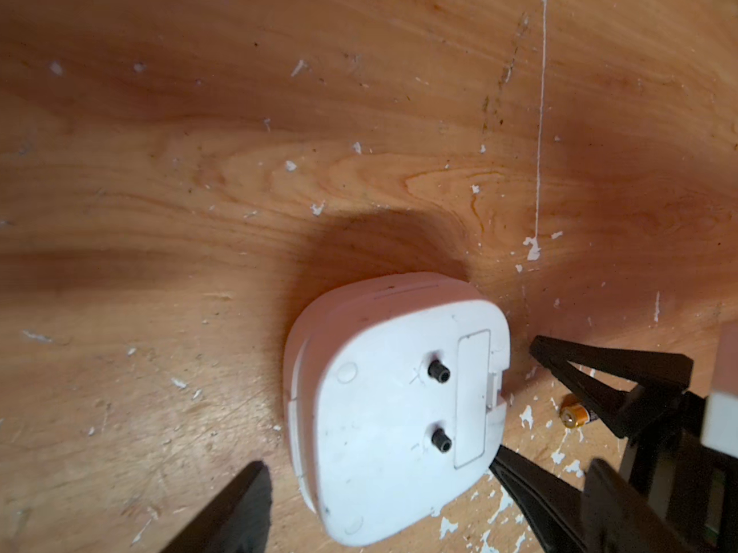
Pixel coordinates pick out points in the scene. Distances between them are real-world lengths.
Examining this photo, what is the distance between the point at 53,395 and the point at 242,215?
7.3 cm

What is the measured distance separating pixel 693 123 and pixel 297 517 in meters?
0.358

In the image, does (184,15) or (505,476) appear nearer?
(184,15)

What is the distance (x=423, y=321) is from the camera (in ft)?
0.447

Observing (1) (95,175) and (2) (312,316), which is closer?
(1) (95,175)

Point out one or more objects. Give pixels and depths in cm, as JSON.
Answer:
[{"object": "alarm", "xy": [394, 411], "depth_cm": 14.0}, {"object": "tiny dark cylindrical battery", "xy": [575, 417], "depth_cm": 24.9}]

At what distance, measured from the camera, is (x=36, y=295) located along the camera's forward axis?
4.88 inches

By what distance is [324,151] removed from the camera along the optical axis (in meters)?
0.147

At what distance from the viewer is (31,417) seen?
0.131m

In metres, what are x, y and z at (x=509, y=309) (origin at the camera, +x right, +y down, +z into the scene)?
(0.081, 0.017, 0.210)

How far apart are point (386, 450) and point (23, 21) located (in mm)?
155

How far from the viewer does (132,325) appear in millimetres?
135

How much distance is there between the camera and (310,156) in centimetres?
14.5

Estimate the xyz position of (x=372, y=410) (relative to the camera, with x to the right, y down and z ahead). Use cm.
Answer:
(0.3, 4.3, 13.5)

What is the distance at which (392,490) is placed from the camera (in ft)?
0.487

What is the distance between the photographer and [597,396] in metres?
0.219
